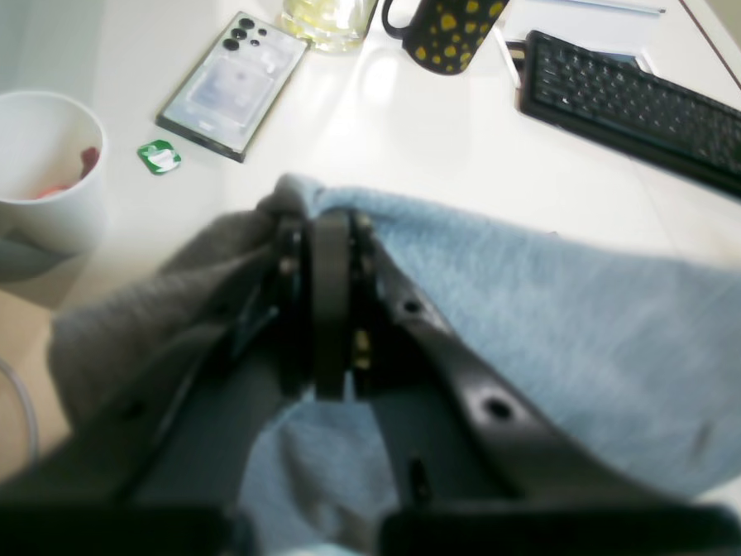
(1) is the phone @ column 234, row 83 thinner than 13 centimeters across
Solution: yep
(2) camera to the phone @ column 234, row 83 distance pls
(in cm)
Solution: approximately 42 centimeters
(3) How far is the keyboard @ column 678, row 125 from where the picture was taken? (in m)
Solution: approximately 0.52 meters
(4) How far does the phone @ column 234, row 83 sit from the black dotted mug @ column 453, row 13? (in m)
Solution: approximately 0.22 meters
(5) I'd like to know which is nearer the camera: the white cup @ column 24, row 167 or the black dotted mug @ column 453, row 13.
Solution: the white cup
